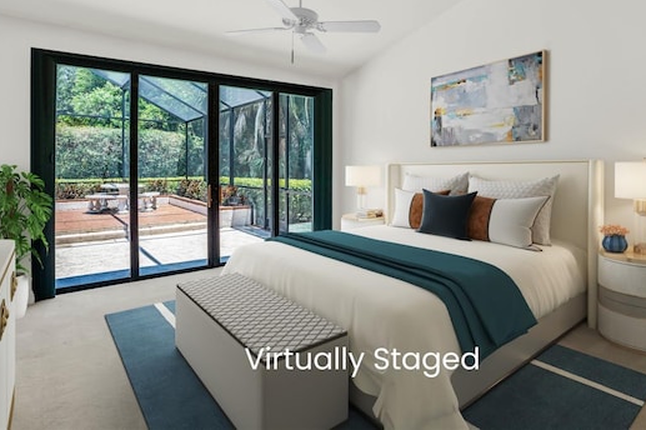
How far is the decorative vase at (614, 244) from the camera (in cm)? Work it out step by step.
Edges: (601, 243), (628, 243)
Real size ≈ 18.8 cm
Size in pixels = 628 − 601 = 27 px
Focal length ≈ 390 px
Distance = focal length × real size ÷ size in pixels = 390 × 18.8 ÷ 27 = 271.6 cm
